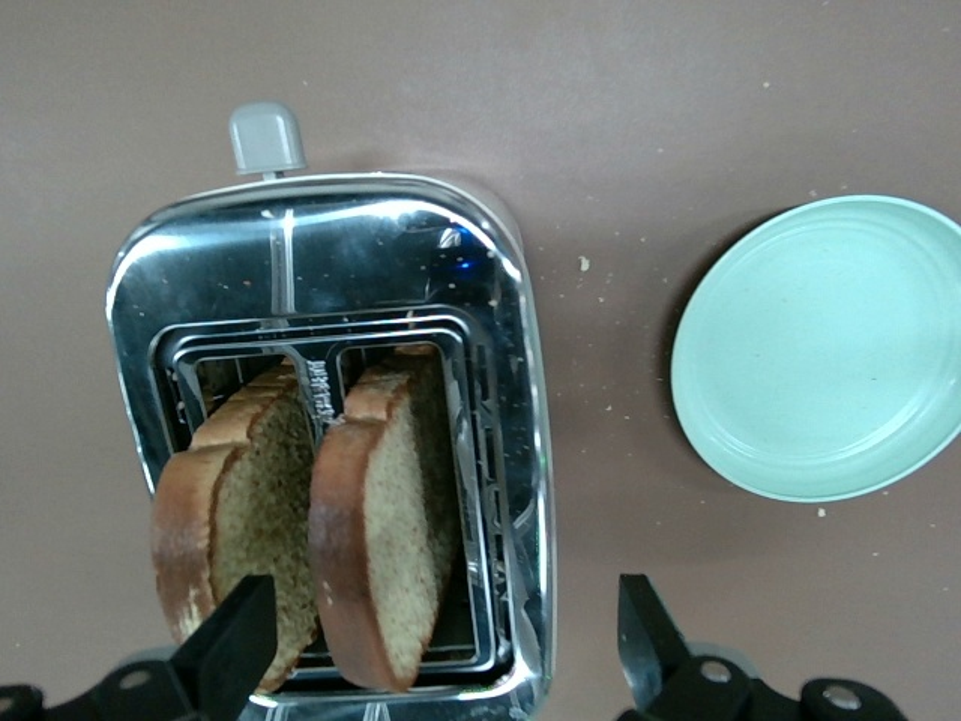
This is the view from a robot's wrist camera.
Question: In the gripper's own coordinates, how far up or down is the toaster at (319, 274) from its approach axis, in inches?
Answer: Up by 3.5 inches

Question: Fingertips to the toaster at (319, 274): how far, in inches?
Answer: Roughly 4.1 inches

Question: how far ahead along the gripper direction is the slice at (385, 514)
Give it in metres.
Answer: Roughly 0.026 metres

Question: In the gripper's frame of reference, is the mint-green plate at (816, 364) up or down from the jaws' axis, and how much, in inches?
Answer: Up by 1.8 inches

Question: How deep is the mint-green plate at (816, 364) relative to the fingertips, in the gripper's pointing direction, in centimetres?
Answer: Roughly 22.0 centimetres

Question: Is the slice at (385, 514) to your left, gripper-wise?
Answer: Yes

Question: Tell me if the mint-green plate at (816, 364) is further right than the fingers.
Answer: Yes

